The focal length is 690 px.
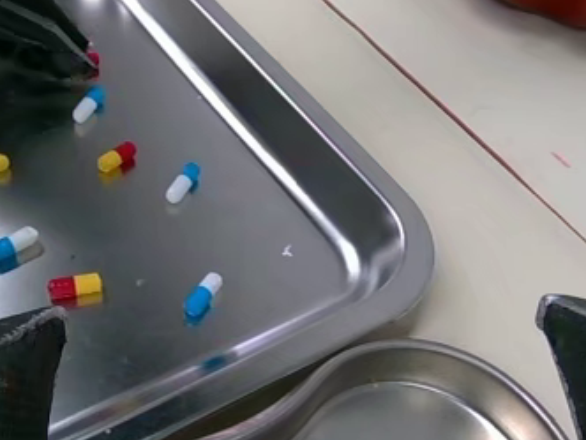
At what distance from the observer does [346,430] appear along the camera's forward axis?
0.23 metres

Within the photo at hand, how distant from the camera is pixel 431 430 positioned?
231mm

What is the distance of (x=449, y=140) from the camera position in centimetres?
34.7

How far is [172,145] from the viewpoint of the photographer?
0.32 meters

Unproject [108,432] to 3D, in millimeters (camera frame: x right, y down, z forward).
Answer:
(-54, 62, 195)

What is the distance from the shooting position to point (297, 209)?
302mm

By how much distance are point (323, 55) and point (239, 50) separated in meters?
0.06

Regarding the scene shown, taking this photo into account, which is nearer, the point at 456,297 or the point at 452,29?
the point at 456,297

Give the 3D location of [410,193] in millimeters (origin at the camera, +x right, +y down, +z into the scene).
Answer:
(52, -11, 316)

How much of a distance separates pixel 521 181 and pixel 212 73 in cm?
15.8

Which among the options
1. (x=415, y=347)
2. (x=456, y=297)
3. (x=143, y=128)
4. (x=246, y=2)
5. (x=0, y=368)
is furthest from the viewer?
(x=246, y=2)

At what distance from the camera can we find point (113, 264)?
26.5 cm

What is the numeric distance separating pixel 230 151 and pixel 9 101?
4.22 inches

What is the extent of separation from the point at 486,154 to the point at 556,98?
7.3 cm

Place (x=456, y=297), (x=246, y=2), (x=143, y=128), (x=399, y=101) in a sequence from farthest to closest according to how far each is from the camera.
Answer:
1. (x=246, y=2)
2. (x=399, y=101)
3. (x=143, y=128)
4. (x=456, y=297)

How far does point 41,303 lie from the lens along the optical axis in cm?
24.7

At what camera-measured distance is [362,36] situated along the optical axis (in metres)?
0.40

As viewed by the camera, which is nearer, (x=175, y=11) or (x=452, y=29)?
(x=175, y=11)

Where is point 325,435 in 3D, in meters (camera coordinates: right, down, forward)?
(0.011, 0.072, 0.226)

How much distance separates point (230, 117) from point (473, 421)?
0.18 meters

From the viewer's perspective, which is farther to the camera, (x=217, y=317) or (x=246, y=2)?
(x=246, y=2)

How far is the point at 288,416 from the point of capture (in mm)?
213

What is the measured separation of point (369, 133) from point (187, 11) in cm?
11.6
